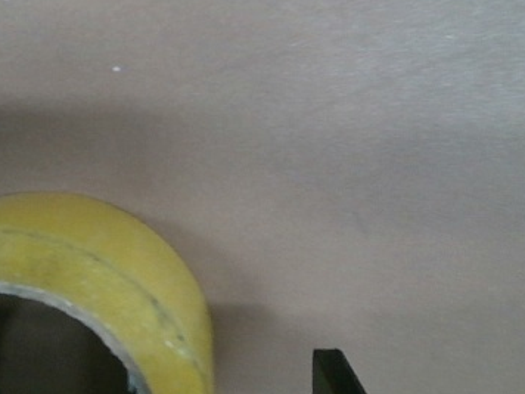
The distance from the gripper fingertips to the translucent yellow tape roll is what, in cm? 5.1
